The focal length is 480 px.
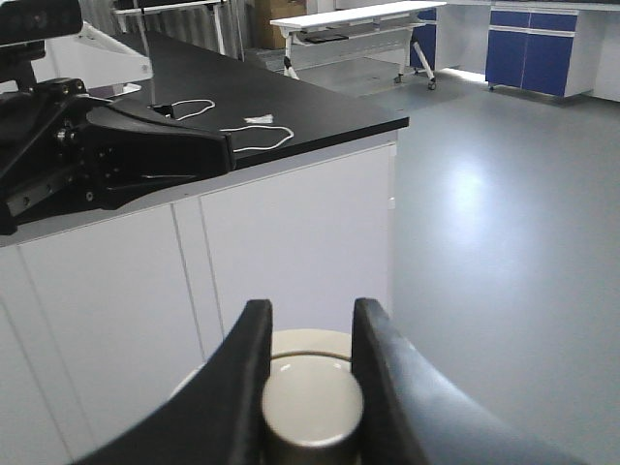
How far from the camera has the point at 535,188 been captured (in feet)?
8.27

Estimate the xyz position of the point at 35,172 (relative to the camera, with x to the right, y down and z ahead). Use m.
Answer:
(-0.130, -0.020, 0.229)

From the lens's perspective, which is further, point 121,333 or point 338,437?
point 121,333

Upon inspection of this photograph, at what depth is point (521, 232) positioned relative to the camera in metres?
2.14

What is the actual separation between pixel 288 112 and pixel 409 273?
953mm

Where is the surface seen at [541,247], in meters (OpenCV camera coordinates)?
(0.967, 0.136, 2.021)

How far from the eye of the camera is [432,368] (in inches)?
3.42

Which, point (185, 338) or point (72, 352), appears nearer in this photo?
point (72, 352)

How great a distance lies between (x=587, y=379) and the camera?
1397 mm

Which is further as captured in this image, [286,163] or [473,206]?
[473,206]

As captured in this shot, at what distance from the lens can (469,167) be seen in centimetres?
282.7

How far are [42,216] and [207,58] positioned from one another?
6.359 feet

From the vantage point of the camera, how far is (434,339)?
158.2 centimetres

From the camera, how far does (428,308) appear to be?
5.658 ft

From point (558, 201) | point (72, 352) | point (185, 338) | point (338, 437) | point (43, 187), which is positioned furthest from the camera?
point (558, 201)

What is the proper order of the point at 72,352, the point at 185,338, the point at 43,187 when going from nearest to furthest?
the point at 43,187
the point at 72,352
the point at 185,338

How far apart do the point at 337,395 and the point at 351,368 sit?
0.039 ft

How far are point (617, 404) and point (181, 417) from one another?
1.58 m

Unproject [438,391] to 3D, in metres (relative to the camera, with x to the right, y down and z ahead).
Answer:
(0.021, 0.029, 0.078)

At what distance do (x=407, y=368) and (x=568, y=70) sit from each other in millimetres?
4090

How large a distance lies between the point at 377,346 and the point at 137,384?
113.5 centimetres

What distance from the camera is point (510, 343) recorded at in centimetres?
154.0

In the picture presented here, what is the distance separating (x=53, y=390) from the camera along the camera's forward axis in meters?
1.00
